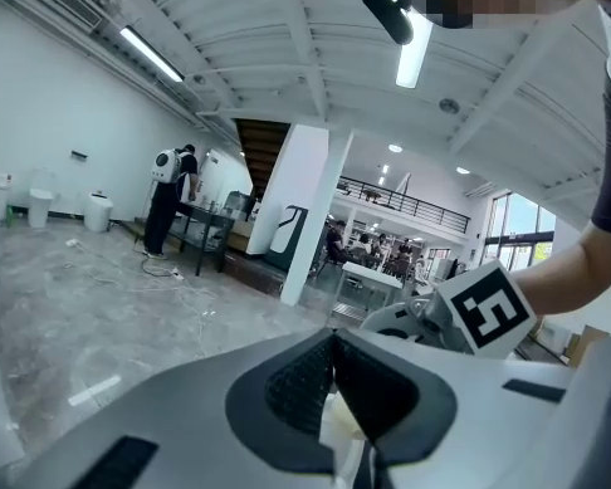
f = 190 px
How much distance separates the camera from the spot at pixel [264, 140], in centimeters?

around 357.8 centimeters

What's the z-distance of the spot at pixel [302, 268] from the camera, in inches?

around 99.4 inches

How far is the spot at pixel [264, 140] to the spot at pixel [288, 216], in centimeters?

around 184.7 centimeters

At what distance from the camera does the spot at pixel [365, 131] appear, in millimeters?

around 2359 millimeters

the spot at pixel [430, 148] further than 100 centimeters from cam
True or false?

true

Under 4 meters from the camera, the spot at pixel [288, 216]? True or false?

true

